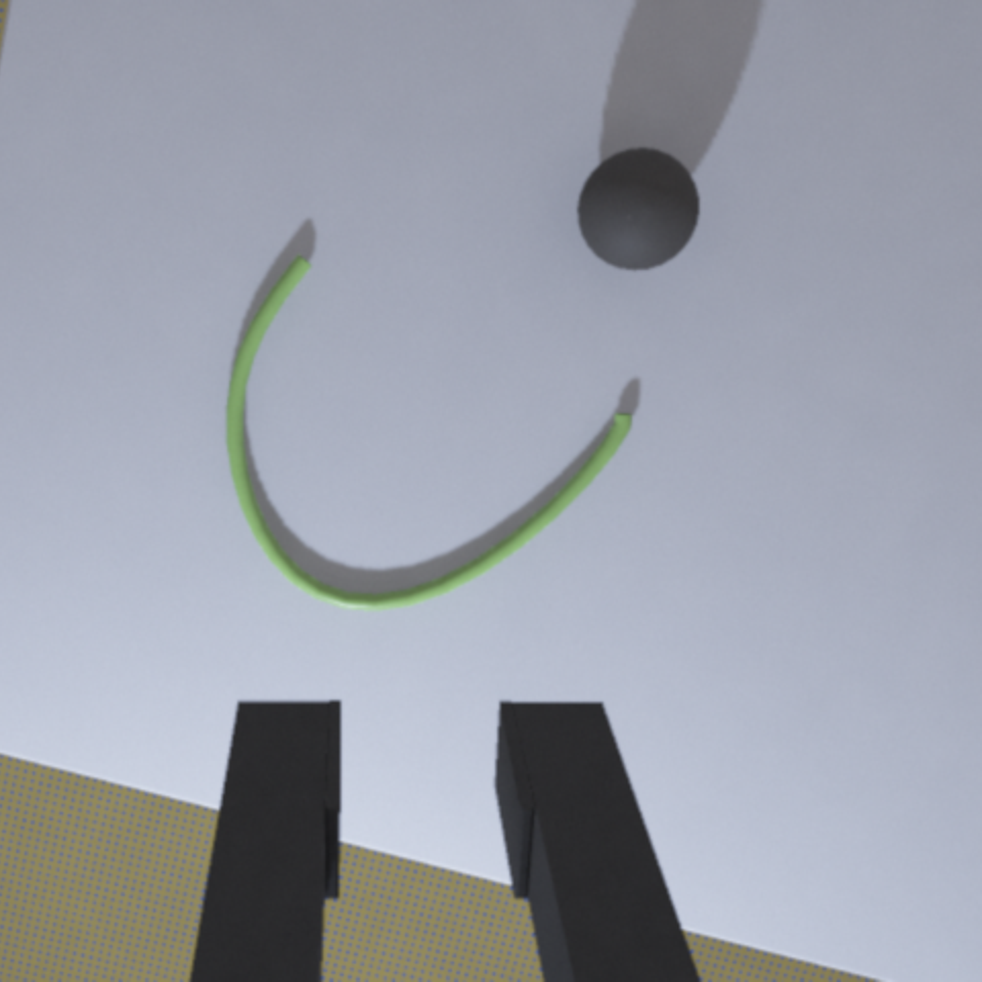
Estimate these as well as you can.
nearer to end effector the surface at (x=592, y=76) vs the ball at (x=639, y=209): the ball at (x=639, y=209)
the surface at (x=136, y=76) lateral side vs the fingertips: left
fingers to the surface at (x=136, y=76) forward along the tool axis: 0.319 m
